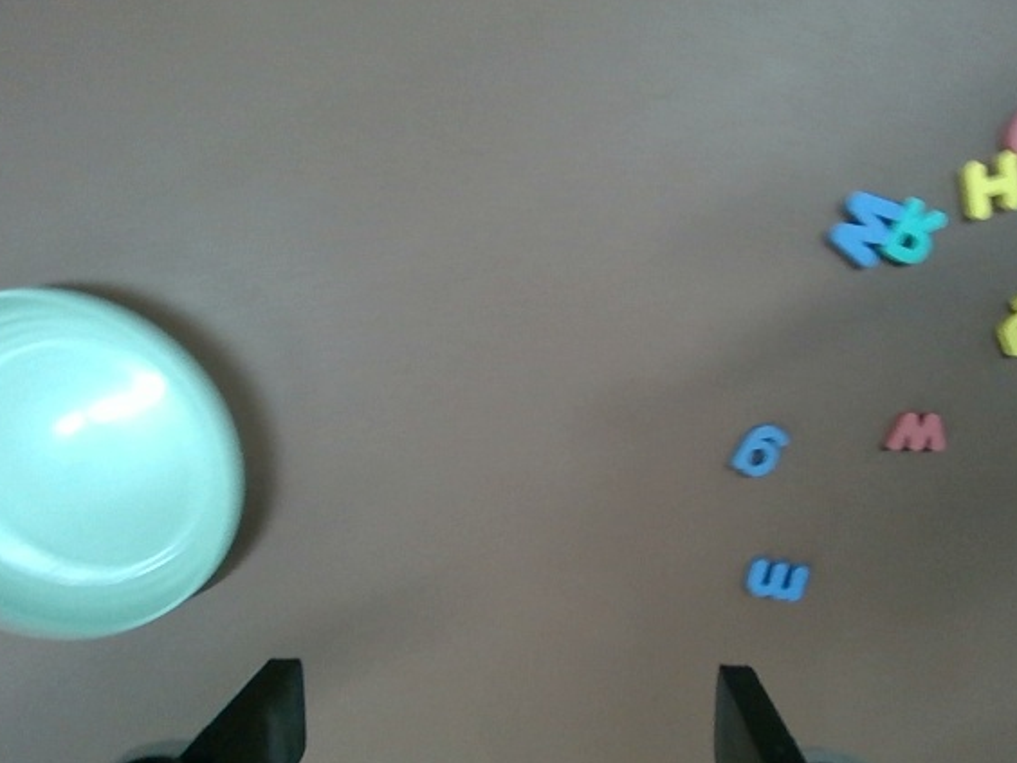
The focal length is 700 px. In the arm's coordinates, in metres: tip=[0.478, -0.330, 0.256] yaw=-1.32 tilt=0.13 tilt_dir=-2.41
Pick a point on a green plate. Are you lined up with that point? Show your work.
Green plate: pixel (91, 466)
Spot straight below the gripper: (511, 449)
Gap right in the image ≈ -0.247 m
Gap up in the image ≈ -0.001 m
Image right, in the arm's axes = (cos(yaw), sin(yaw)) = (cos(-1.32), sin(-1.32)) = (0.248, -0.969)
Image up, in the arm's axes = (-sin(yaw), cos(yaw)) = (0.969, 0.248)
Move = gap right × image right + gap up × image up = -0.247 × (0.248, -0.969) + (-0.001) × (0.969, 0.248) = (-0.062, 0.239) m
Target = tip + move = (0.478, -0.330) + (-0.062, 0.239) = (0.416, -0.091) m
Distance to move = √((-0.062)² + 0.239²) = 0.247 m
Lined up (within 0.02 m)? 0.247 ≥ 0.02, so no
